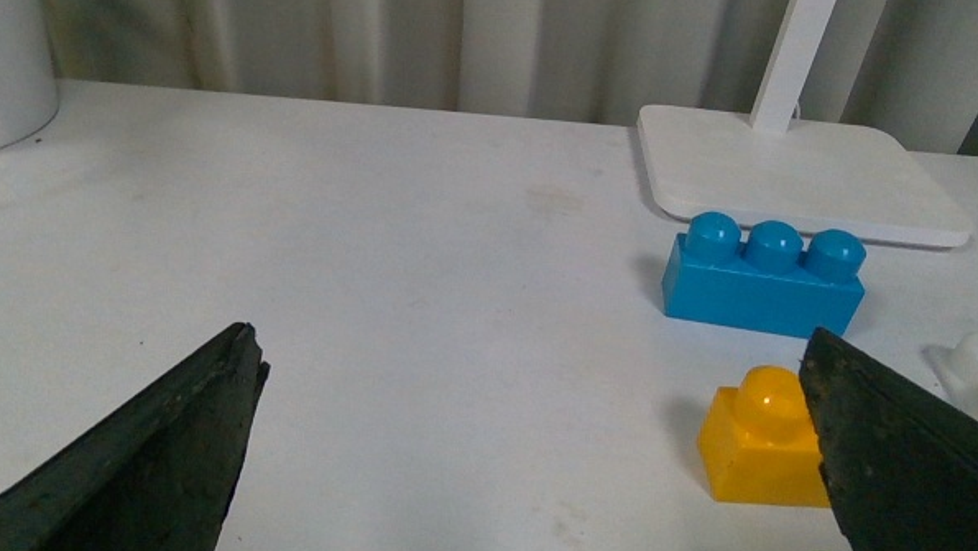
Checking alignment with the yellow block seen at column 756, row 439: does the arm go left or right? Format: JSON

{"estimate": "right"}

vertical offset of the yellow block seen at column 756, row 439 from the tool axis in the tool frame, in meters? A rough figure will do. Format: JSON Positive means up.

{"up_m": -0.13}

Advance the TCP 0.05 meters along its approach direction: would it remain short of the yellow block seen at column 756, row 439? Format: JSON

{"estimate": true}

